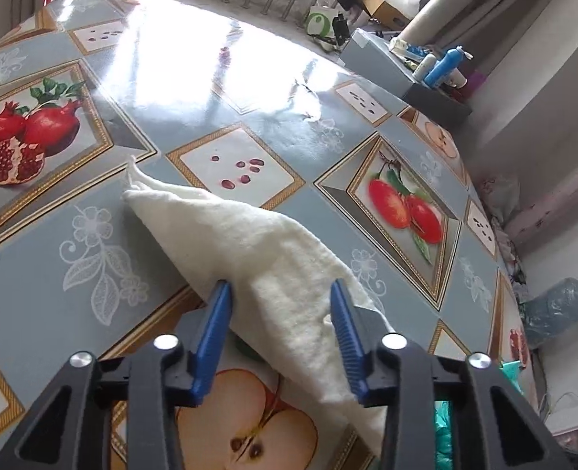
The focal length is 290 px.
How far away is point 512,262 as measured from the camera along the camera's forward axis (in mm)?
1158

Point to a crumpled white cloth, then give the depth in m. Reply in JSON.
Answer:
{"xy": [262, 245], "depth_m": 0.127}

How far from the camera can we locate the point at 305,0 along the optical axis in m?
1.65

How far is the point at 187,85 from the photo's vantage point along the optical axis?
0.656 ft

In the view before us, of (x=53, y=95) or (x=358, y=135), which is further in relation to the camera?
(x=358, y=135)

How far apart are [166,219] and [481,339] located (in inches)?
10.07

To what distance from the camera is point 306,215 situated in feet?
0.61

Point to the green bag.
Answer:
(444, 427)

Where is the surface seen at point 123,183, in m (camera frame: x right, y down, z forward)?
(-0.090, -0.027, 0.139)

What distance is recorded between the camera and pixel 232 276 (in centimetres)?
12.5

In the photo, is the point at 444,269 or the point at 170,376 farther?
the point at 444,269

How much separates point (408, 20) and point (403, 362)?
5.414 feet

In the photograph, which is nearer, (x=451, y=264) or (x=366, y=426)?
(x=366, y=426)

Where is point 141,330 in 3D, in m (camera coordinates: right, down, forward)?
(-0.064, 0.042, 0.111)

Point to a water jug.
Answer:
(558, 302)

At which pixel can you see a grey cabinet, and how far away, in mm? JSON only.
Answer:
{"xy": [401, 69], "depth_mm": 808}

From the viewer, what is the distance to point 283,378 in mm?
128

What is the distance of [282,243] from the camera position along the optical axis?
0.13 m

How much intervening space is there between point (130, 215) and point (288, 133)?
5.44 inches

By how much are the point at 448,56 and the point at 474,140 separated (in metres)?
0.57

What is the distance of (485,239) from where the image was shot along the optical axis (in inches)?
11.46
